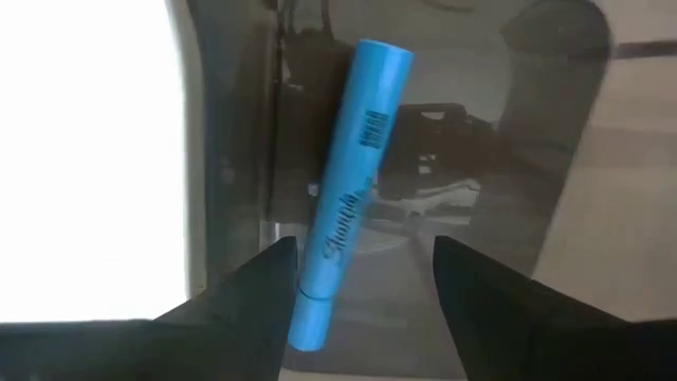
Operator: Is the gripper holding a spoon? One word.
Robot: No
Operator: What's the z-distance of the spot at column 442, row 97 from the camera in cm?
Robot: 12.8
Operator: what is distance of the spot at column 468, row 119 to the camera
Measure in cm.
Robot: 13.1
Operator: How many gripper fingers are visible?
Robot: Two fingers
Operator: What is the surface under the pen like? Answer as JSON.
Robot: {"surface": "shiny, dark grey"}
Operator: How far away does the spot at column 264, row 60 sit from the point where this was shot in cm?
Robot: 12.0
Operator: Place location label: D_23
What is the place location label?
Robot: The place location label is D_23.
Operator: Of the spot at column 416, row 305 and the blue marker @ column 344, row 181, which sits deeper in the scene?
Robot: spot at column 416, row 305
